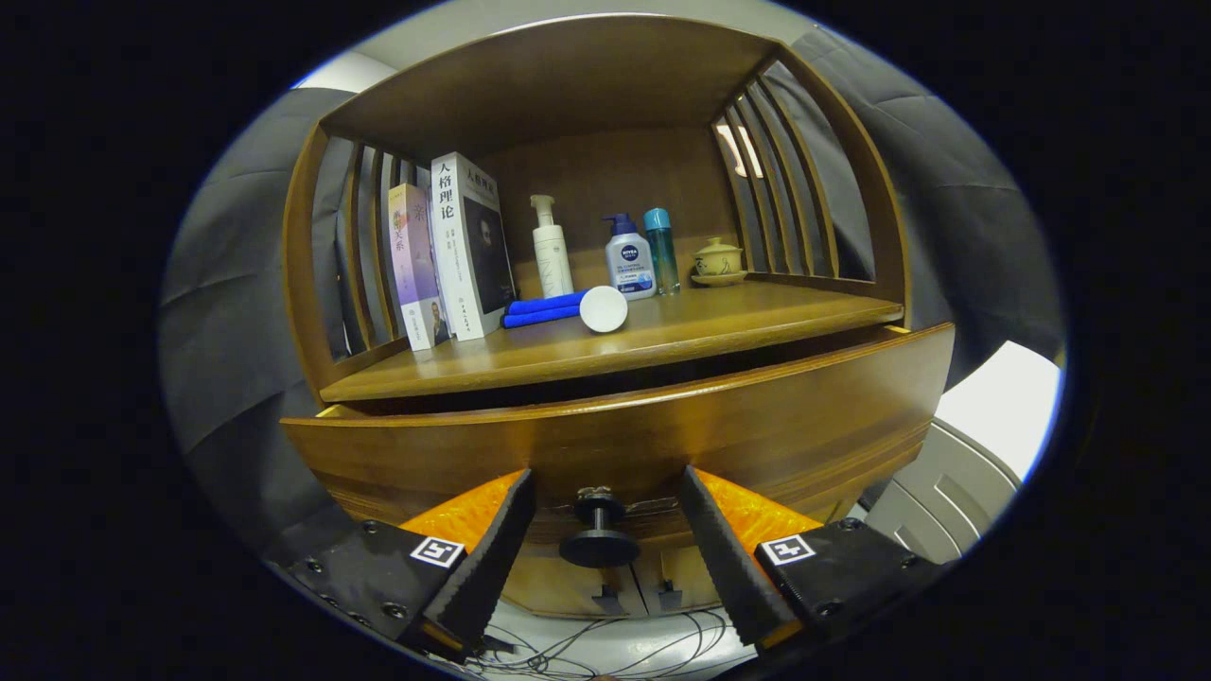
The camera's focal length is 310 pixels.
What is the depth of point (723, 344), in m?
0.177
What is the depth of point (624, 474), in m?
0.140
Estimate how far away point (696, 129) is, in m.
0.417
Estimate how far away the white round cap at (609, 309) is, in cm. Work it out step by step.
Physical span: about 3.6 cm
Edges: (579, 309), (627, 309)
Apparent span = 627 - 579 = 48 px
Depth = focal length * physical span / apparent span = 310 * 3.6 / 48 = 23.2 cm
